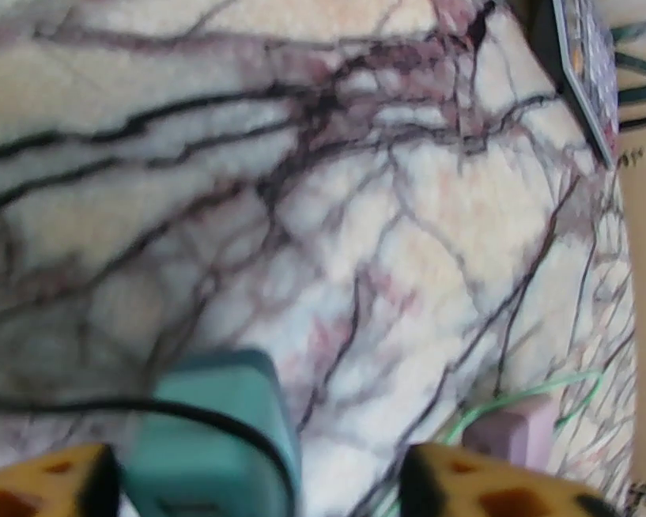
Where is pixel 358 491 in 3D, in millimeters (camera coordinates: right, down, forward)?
(15, 85, 178)

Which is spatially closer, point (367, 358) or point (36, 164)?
point (36, 164)

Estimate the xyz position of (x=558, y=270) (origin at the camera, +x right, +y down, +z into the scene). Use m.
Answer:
(0.137, 0.009, 0.282)

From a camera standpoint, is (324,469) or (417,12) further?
(417,12)

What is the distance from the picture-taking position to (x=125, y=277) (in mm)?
127

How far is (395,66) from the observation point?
0.646 feet

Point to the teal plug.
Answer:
[221, 454]

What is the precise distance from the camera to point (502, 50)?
256 millimetres

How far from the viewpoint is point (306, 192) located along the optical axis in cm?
16.5

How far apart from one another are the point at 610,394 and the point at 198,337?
1.143 feet

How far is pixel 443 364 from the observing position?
0.209 meters

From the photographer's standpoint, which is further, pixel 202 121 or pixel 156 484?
pixel 202 121

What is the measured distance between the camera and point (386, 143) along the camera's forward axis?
19.0cm

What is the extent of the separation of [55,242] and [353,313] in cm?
9.8

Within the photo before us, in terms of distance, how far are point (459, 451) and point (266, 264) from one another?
3.33 inches

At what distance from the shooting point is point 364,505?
0.591ft

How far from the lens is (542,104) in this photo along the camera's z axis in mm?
281

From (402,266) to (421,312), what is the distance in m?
0.021
